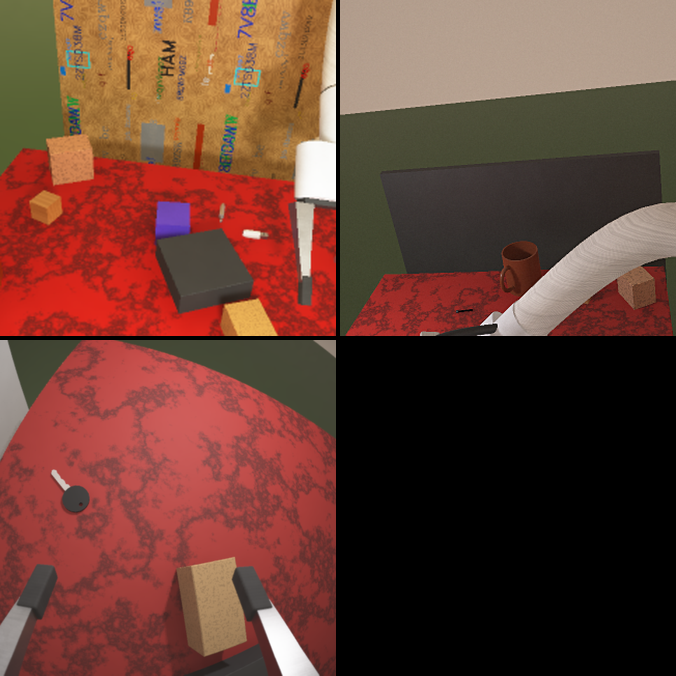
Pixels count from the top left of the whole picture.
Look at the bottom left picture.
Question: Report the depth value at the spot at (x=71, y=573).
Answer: 193 millimetres

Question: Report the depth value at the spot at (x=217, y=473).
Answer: 270 millimetres

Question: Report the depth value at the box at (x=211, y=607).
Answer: 179 millimetres

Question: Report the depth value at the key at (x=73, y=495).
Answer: 213 millimetres

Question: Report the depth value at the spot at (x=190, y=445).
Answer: 272 millimetres

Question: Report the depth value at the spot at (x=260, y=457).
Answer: 301 millimetres

